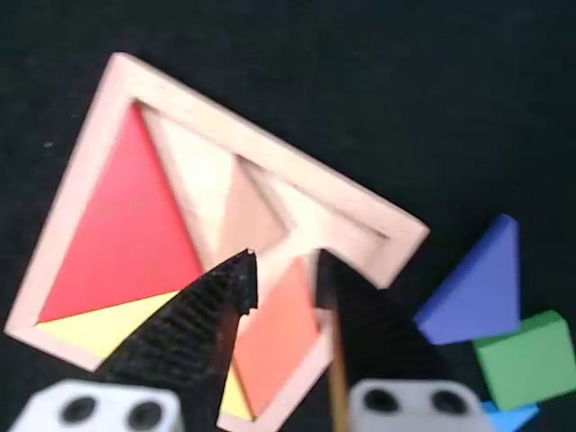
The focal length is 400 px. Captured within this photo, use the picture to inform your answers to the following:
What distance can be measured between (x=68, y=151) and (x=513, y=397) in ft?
0.66

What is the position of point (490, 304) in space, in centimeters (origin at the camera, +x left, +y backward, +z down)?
(-7.4, -15.6, 3.4)

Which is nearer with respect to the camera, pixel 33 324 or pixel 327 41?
pixel 327 41

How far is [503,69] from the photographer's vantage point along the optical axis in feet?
0.45

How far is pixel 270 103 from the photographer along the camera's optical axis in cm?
14.0

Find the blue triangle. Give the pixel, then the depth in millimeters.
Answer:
[477,283], 153 millimeters

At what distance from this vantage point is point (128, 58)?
0.433 feet

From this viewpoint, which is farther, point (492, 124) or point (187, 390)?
point (492, 124)

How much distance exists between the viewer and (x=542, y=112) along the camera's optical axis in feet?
0.47

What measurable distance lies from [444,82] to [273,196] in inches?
2.80

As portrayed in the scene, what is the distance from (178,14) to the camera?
132 mm

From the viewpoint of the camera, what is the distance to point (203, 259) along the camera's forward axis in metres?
0.16

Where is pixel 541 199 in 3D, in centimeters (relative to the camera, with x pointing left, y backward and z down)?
(-9.1, -15.2, -0.6)

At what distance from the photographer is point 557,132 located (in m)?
0.14

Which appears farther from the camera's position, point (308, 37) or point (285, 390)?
point (285, 390)

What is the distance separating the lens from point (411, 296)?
6.48 inches

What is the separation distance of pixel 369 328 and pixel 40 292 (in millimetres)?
130

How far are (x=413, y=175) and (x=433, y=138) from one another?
0.01m
